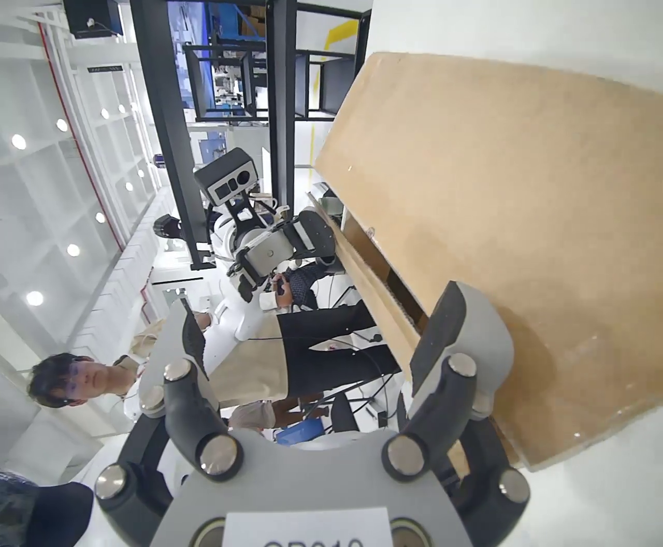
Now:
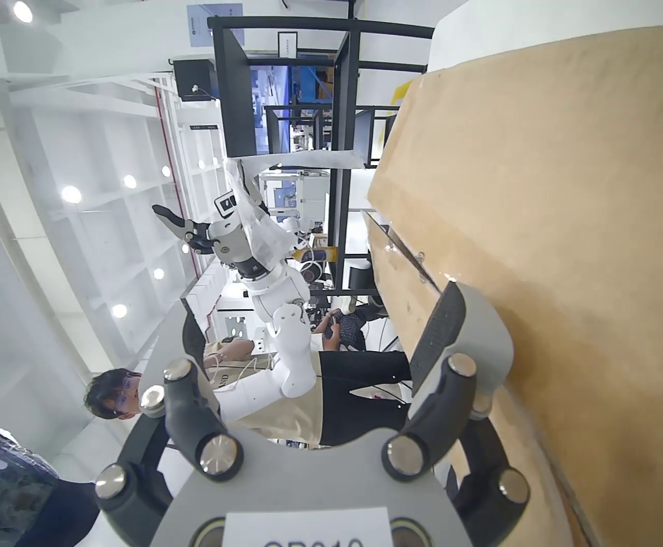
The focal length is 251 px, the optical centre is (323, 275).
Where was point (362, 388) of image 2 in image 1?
[319, 343]
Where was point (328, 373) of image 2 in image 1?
[288, 334]
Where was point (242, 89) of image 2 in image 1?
[160, 30]
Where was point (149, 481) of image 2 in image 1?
on the gripper
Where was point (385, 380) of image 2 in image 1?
[339, 333]
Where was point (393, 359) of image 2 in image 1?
[345, 313]
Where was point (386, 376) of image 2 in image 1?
[340, 330]
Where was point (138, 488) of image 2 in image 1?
on the gripper
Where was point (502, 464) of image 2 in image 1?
on the gripper
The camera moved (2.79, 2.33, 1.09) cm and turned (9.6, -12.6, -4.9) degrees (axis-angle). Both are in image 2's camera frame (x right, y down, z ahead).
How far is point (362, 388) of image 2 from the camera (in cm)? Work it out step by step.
Match in image 1: (319, 343)
Lens distortion: small
Without the rotation = (319, 343) rotated by (-9.6, 12.6, 4.9) degrees = (368, 395)
Parallax in y = 395 - 388 = 7 px, too small to triangulate
Estimated depth ≈ 88.3 cm
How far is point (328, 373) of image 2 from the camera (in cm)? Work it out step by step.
Match in image 1: (288, 334)
Lens distortion: small
Without the rotation = (288, 334) rotated by (-9.6, 12.6, 4.9) degrees = (336, 379)
Parallax in x = 336 - 328 = 8 px, too small to triangulate
Estimated depth ≈ 86.3 cm
